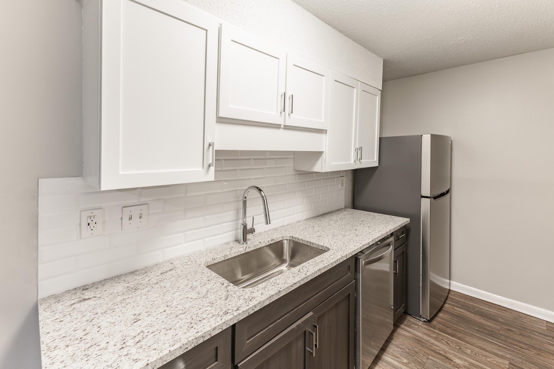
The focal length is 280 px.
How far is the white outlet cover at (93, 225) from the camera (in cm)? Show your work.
Edge pixels: (91, 209), (91, 237)
Actual size ≈ 11.8 cm
Size in the image = 237 - 209 = 28 px
Depth = focal length × actual size / size in the image = 280 × 11.8 / 28 = 118.0 cm
